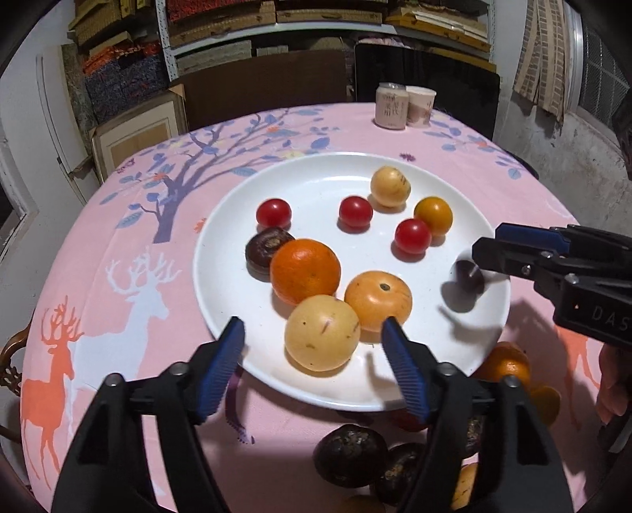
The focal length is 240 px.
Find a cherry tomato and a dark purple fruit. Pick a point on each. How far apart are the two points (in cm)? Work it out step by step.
Cherry tomato: pixel (273, 212), depth ≈ 20.4 cm
Dark purple fruit: pixel (266, 243), depth ≈ 18.4 cm
Offset across the image ≈ 2.8 cm
Depth offset = 20.4 − 18.4 = 2.0 cm
Distance = √(offset across the image² + depth offset²) = √(2.8² + 2.0²) = 3.4 cm
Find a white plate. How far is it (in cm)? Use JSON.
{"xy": [315, 184], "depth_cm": 25.7}
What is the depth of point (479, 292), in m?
0.144
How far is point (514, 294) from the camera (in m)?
0.170
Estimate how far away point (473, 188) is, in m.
0.277
